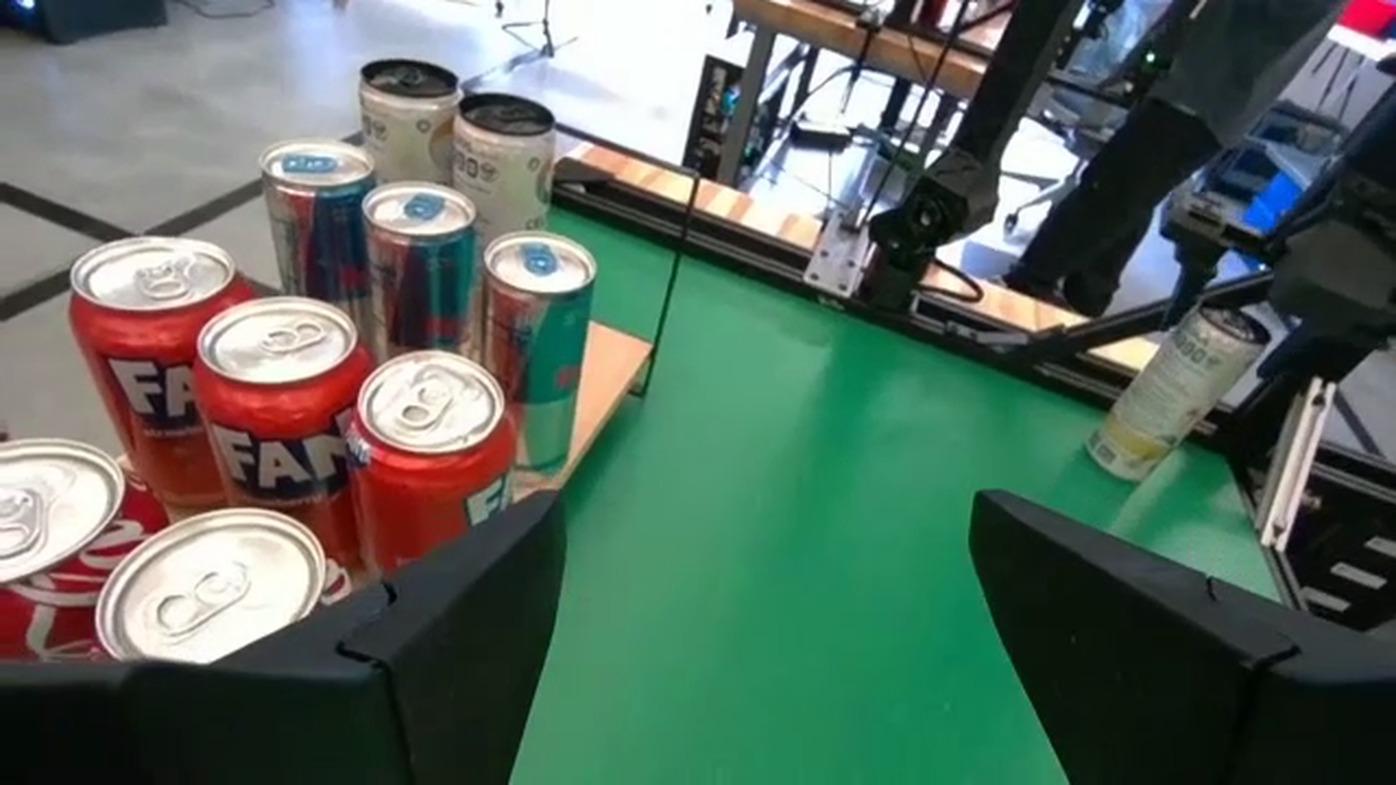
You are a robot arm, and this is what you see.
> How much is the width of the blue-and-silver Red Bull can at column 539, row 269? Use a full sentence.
The width of the blue-and-silver Red Bull can at column 539, row 269 is 5.0 cm.
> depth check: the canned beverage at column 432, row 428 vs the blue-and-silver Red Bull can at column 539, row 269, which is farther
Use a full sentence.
Of the canned beverage at column 432, row 428 and the blue-and-silver Red Bull can at column 539, row 269, the one with the larger depth is the blue-and-silver Red Bull can.
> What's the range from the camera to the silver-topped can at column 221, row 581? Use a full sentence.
Seen from the camera, the silver-topped can at column 221, row 581 lies at a depth of 19.9 cm.
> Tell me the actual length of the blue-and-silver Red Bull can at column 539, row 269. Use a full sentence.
The estimate for the length of the blue-and-silver Red Bull can at column 539, row 269 is 13.2 cm.
